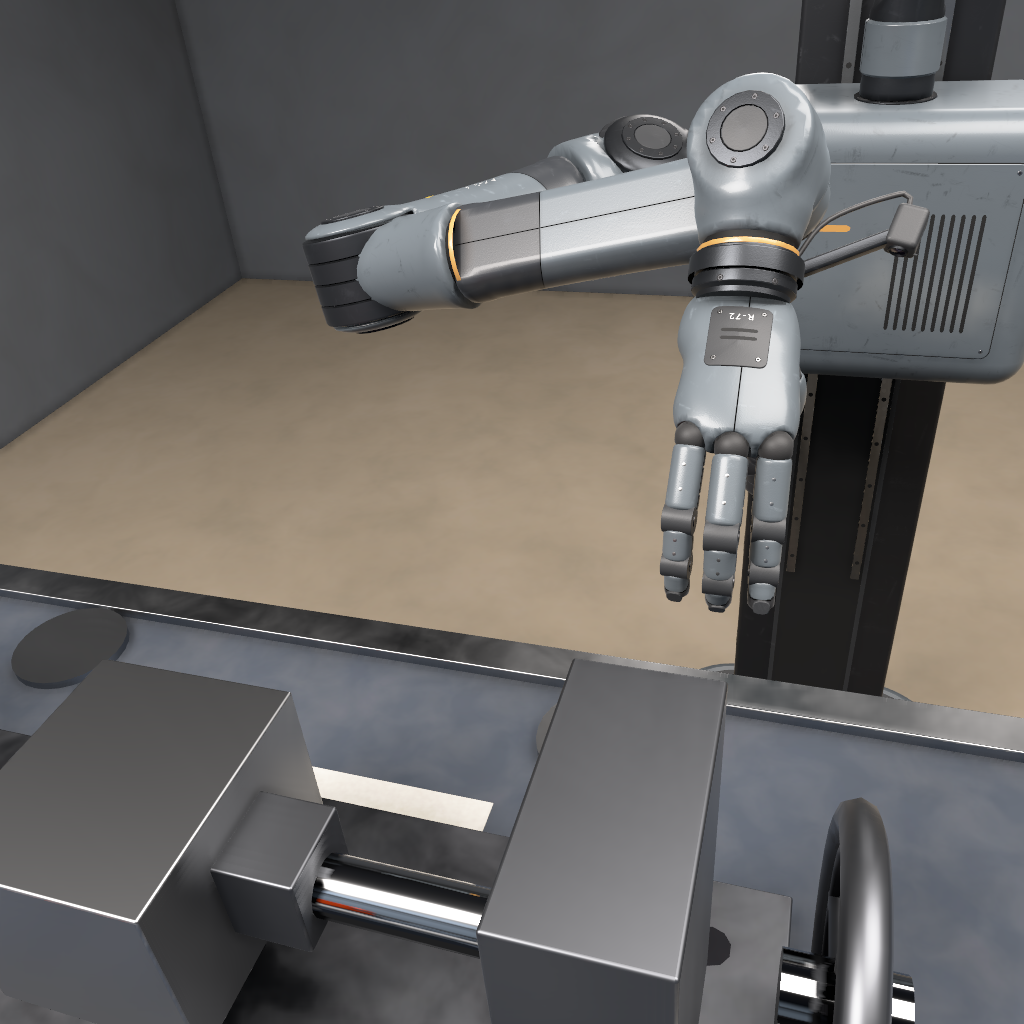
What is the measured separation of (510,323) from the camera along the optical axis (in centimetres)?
351.2

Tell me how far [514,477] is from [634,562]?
506mm

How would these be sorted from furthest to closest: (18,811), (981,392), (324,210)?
1. (324,210)
2. (981,392)
3. (18,811)

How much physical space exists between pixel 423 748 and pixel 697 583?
57.75 inches

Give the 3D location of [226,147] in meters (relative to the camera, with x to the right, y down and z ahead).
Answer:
(-1.152, -1.471, 3.813)

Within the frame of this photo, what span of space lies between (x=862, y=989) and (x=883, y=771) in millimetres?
401

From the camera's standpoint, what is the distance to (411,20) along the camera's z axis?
10.920 ft

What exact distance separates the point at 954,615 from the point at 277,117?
9.995 feet

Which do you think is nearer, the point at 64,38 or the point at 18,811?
the point at 18,811

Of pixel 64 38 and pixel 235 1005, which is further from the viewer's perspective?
pixel 64 38

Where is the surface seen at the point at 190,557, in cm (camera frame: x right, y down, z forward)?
(-82.3, 11.6, 241.8)

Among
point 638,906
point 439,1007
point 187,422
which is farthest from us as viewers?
point 187,422

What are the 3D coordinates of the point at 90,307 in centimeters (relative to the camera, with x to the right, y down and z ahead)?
(-146.8, -71.2, 329.0)

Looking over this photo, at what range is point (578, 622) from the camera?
6.889 ft

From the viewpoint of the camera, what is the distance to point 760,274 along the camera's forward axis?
1.714ft

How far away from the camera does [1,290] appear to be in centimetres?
292.3

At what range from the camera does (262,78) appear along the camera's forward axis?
11.833 ft

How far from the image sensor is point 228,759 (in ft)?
1.77

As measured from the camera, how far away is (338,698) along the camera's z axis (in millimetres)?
861

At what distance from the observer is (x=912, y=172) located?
0.79 meters

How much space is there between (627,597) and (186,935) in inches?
67.57

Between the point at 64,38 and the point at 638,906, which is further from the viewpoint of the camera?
the point at 64,38

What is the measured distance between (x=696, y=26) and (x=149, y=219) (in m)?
2.07
